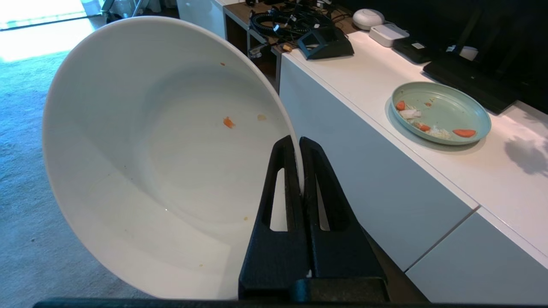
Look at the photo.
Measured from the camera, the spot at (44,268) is 0.754 metres away.
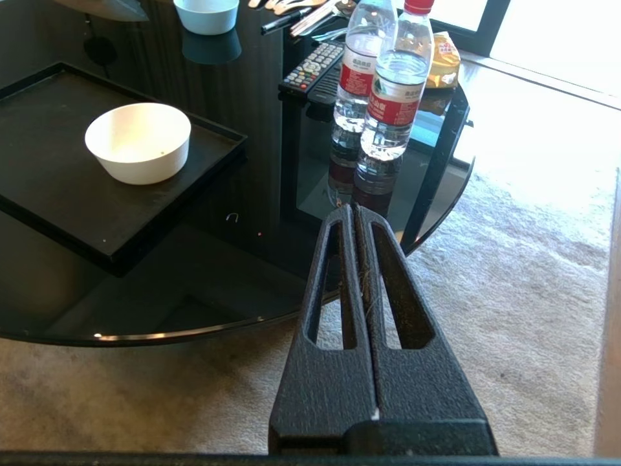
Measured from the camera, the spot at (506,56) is 1.808 metres away.
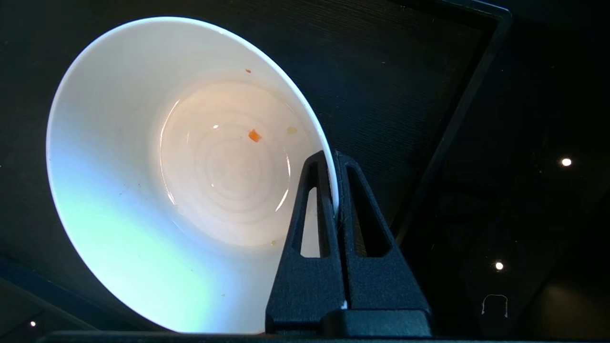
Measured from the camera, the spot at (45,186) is 0.215 metres away.
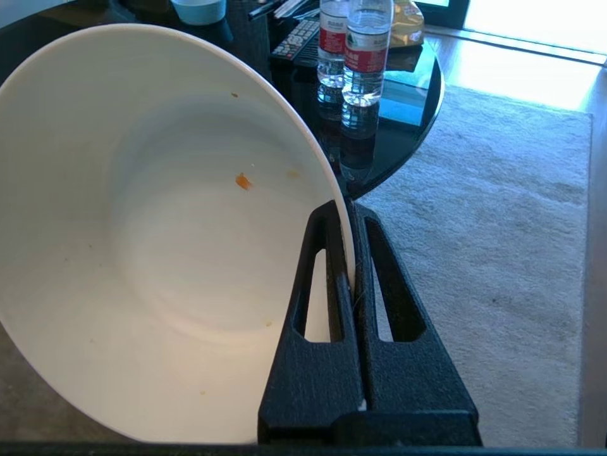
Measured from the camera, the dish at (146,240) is 0.168 metres away.
